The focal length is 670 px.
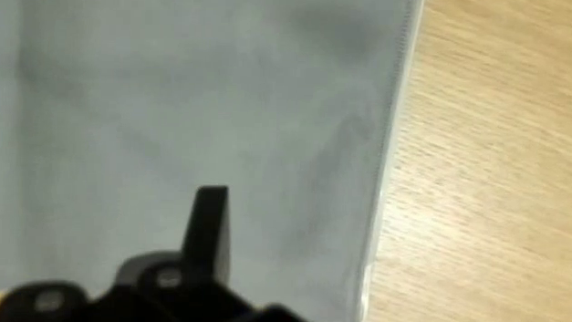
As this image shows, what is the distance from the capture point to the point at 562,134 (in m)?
0.313

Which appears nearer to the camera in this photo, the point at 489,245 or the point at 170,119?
the point at 170,119

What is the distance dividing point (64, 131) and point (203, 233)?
0.185 meters

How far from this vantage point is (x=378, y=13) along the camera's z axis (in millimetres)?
286

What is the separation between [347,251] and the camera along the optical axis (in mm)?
330

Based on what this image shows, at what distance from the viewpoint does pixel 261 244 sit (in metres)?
0.324

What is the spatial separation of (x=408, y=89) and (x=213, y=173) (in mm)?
97

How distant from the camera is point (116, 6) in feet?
0.913

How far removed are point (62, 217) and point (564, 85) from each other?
0.238m

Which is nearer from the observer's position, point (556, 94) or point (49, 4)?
point (49, 4)

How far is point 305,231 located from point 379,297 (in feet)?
0.187

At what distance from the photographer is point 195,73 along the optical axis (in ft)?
0.952

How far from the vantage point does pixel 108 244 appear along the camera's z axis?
1.035ft

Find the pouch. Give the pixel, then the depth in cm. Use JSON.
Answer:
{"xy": [221, 34], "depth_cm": 28.5}

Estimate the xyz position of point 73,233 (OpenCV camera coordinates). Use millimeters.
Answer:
(-99, 34, 313)

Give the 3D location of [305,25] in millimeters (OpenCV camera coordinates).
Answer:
(8, -58, 285)

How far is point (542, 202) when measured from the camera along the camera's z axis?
326 mm

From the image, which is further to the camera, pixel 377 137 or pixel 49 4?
pixel 377 137
